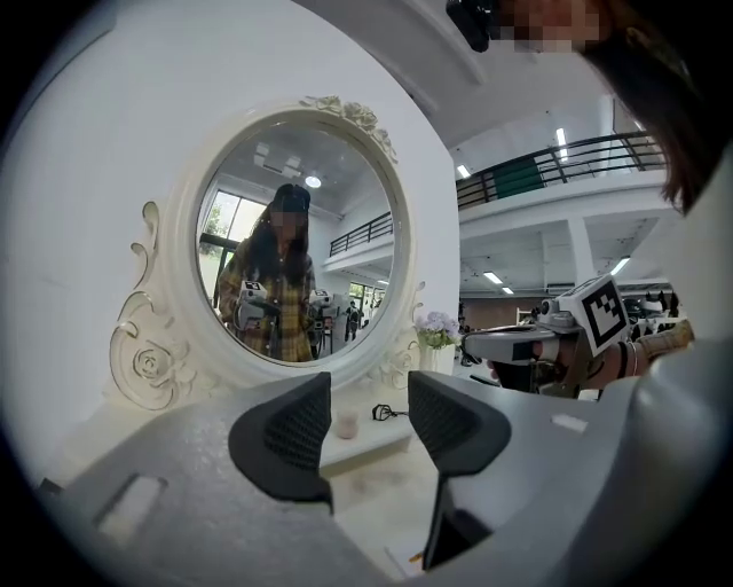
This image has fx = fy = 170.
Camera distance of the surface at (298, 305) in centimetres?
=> 32.2 cm
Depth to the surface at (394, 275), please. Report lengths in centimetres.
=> 46.4 cm
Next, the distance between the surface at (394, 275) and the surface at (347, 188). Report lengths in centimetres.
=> 25.7 cm
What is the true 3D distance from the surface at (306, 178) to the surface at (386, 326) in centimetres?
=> 38.6 cm
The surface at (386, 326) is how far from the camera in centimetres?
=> 40.5 cm
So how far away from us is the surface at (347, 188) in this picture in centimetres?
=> 39.4 cm
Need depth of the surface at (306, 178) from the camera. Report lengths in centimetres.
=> 33.0 cm
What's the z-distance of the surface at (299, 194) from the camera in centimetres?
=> 32.3 cm
